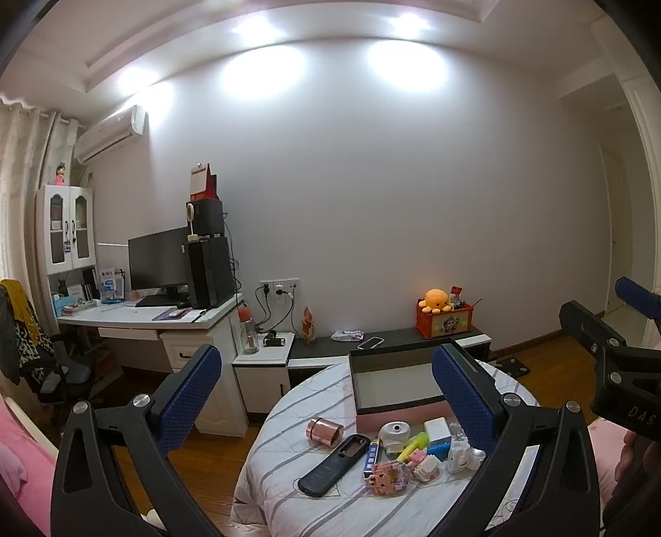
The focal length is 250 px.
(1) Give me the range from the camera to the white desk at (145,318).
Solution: It's 1.11 m away.
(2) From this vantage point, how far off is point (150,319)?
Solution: Approximately 1.09 m.
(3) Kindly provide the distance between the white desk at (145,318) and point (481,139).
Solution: It's about 2.41 m.
